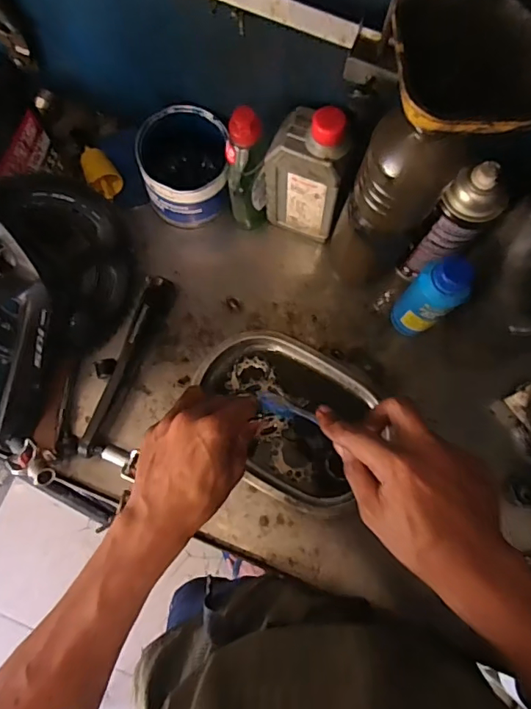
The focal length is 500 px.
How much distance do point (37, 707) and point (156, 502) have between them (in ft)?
0.467

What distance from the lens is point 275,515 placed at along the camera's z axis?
1.748 feet

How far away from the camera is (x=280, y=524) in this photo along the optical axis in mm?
532

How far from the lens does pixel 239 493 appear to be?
536 mm

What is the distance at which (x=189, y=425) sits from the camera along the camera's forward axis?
15.50 inches

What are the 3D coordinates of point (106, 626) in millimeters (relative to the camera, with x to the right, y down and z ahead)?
(-110, 188, 351)

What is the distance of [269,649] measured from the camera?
1.266 ft

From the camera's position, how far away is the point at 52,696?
0.332 metres

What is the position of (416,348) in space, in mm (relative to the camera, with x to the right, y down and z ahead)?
(174, -7, 575)

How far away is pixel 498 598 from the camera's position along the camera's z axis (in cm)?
32.3

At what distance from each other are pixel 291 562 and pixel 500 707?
0.757 feet

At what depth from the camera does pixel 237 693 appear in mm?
349

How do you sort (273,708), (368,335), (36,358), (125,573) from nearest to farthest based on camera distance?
(273,708) → (125,573) → (36,358) → (368,335)

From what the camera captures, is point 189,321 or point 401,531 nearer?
point 401,531

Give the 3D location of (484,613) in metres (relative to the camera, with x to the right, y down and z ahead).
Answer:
(0.142, 0.167, 0.327)

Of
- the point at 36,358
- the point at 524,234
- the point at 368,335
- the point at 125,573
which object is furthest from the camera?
the point at 368,335

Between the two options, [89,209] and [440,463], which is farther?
[89,209]

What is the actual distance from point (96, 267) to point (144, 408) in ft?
0.540

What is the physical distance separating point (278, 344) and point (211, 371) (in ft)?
0.266

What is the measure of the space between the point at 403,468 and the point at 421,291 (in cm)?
20.6

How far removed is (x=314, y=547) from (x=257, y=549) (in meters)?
0.060

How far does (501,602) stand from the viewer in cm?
32.3

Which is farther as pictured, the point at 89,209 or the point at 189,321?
the point at 189,321
